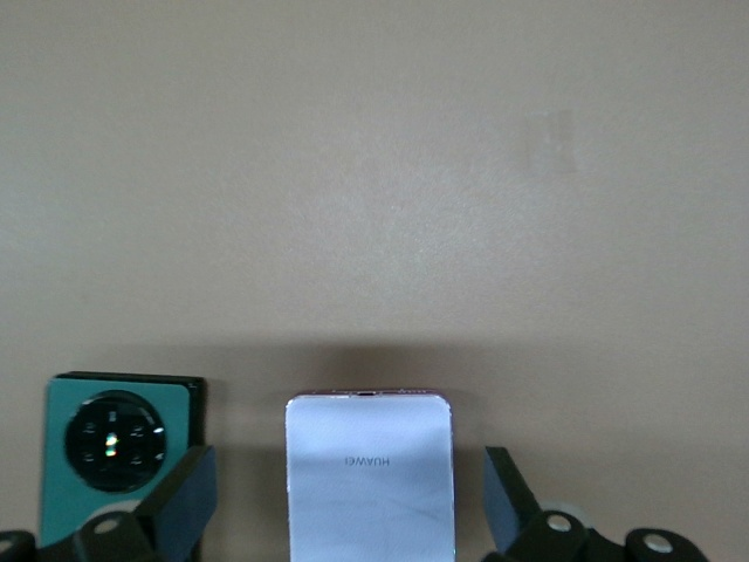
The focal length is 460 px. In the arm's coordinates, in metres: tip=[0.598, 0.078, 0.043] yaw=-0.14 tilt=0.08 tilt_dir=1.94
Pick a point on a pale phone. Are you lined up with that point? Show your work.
Pale phone: at (371, 474)
Where the gripper would land: (355, 437)
Gap right in the picture ≈ 0.006 m
Gap up in the picture ≈ -0.014 m
Picture right, in the arm's axes = (cos(yaw), sin(yaw)) = (cos(-0.14), sin(-0.14)) = (0.990, -0.140)
Picture up, in the arm's axes = (-sin(yaw), cos(yaw)) = (0.140, 0.990)
Move = gap right × picture right + gap up × picture up = 0.006 × (0.990, -0.140) + (-0.014) × (0.140, 0.990) = (0.004, -0.015) m
Goal = tip + move = (0.598, 0.078) + (0.004, -0.015) = (0.602, 0.063) m
Length of the move = √(0.004² + (-0.015)²) = 0.016 m
Lined up (within 0.02 m)? 0.016 < 0.02, so yes
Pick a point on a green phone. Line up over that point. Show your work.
Green phone: at (111, 452)
Where the gripper would land: (355, 437)
Gap right in the picture ≈ -0.113 m
Gap up in the picture ≈ -0.012 m
Picture right, in the arm's axes = (cos(yaw), sin(yaw)) = (cos(-0.14), sin(-0.14)) = (0.990, -0.140)
Picture up, in the arm's axes = (-sin(yaw), cos(yaw)) = (0.140, 0.990)
Move = gap right × picture right + gap up × picture up = -0.113 × (0.990, -0.140) + (-0.012) × (0.140, 0.990) = (-0.114, 0.004) m
Goal = tip + move = (0.598, 0.078) + (-0.114, 0.004) = (0.484, 0.082) m
Length of the move = √((-0.114)² + 0.004²) = 0.114 m
Already lined up (within 0.02 m)? 0.114 ≥ 0.02, so no
